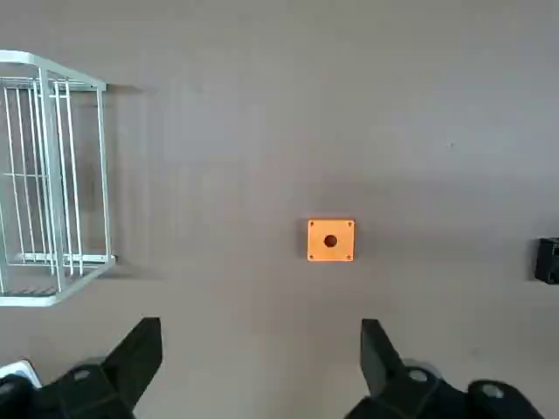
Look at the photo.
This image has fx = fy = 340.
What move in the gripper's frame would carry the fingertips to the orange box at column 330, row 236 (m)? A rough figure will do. right by 0.09 / down by 0.04 / forward by 0.43
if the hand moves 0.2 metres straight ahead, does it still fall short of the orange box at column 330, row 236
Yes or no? Yes.
